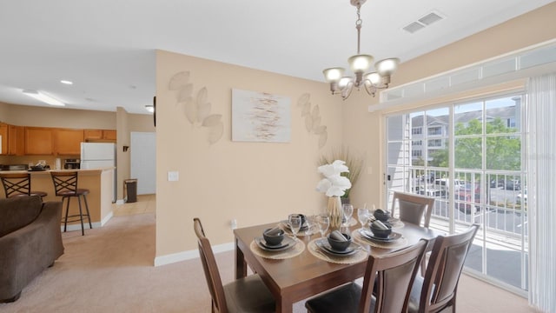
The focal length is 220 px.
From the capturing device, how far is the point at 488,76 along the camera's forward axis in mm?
2457

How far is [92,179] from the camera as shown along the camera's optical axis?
4121 mm

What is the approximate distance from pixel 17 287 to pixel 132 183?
447 cm

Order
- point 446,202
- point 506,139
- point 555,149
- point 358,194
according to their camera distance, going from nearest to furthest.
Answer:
point 555,149 → point 506,139 → point 446,202 → point 358,194

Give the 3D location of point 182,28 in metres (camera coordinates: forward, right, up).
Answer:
(2.34, -1.01, 1.36)

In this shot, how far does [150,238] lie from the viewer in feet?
12.0

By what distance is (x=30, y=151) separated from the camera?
579 cm

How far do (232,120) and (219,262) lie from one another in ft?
6.41

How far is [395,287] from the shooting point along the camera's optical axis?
115 centimetres

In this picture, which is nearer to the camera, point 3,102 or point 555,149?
point 555,149

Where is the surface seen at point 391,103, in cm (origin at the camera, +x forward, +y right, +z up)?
(322, 166, 77)

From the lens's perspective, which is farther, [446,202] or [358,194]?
[358,194]

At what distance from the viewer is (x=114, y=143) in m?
6.50

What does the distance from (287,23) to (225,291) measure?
2463 mm

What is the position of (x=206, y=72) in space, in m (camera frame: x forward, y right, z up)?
(3.06, -1.00, 1.17)

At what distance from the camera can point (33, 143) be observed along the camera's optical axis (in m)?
5.81

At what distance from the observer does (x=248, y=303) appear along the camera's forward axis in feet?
4.57

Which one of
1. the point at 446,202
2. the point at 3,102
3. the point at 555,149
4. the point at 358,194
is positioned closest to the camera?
the point at 555,149

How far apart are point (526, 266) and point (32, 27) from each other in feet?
18.6

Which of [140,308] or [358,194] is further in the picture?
[358,194]

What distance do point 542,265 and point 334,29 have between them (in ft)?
9.55

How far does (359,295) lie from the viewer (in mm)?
1503

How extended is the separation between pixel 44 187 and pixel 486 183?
658 centimetres
